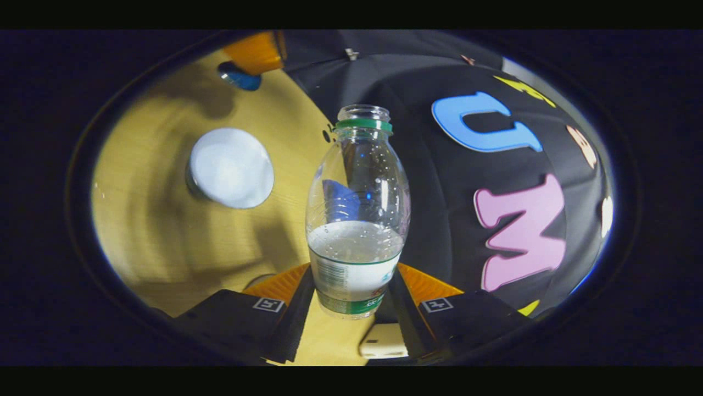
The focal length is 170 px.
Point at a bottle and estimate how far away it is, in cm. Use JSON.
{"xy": [357, 216], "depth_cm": 9.2}
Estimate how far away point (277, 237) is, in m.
0.204
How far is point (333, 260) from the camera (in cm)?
9.8
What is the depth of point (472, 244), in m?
0.380
